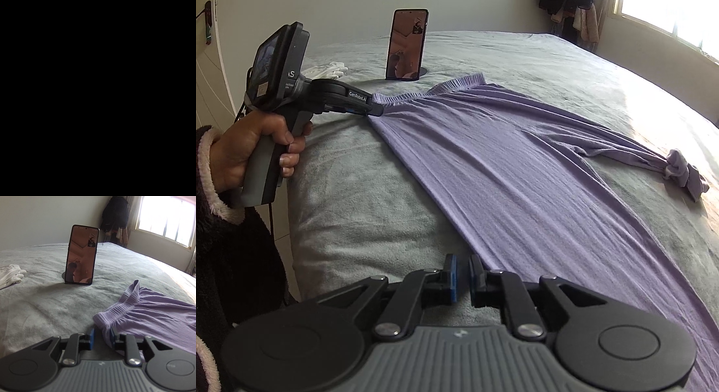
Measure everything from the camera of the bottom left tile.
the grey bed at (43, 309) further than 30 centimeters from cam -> no
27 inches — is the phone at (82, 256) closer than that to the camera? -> yes
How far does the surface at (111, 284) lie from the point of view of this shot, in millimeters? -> about 319 millimeters
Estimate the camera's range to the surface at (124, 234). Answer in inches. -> about 89 inches
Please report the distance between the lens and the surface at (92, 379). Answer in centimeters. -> about 4 centimeters
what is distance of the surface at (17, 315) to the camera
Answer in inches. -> about 6 inches
